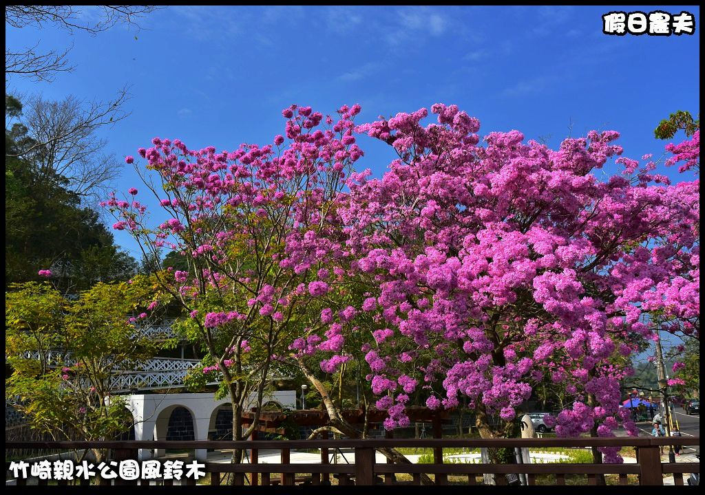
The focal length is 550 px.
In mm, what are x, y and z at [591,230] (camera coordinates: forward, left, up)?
(6996, -3069, 216)

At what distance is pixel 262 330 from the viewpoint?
862 cm

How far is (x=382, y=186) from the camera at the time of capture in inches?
307

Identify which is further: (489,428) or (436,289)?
(489,428)

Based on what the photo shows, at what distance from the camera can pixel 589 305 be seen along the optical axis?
5645 mm

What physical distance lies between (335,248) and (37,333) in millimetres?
5513

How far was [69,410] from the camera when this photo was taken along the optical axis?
9.27 m

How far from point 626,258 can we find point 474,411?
9.76 ft

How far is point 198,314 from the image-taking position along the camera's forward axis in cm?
818

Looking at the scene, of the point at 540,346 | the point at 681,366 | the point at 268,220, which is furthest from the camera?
the point at 268,220

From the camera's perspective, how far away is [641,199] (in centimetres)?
653

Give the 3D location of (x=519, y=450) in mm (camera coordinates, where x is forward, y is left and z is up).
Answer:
(8398, -2571, -3133)

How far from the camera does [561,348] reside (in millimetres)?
7562

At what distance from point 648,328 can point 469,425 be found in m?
25.4

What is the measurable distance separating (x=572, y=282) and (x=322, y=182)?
436 cm

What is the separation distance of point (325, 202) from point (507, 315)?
3.23 m

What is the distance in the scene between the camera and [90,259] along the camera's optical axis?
2234 centimetres

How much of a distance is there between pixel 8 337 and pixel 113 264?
14.8 meters

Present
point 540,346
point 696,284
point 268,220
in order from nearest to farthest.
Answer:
point 696,284, point 540,346, point 268,220

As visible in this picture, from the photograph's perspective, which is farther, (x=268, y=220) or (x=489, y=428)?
(x=268, y=220)

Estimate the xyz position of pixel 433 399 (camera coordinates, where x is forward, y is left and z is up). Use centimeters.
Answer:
(659, -98, -183)

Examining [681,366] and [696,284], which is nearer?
[696,284]

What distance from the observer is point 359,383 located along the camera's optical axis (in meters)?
9.57
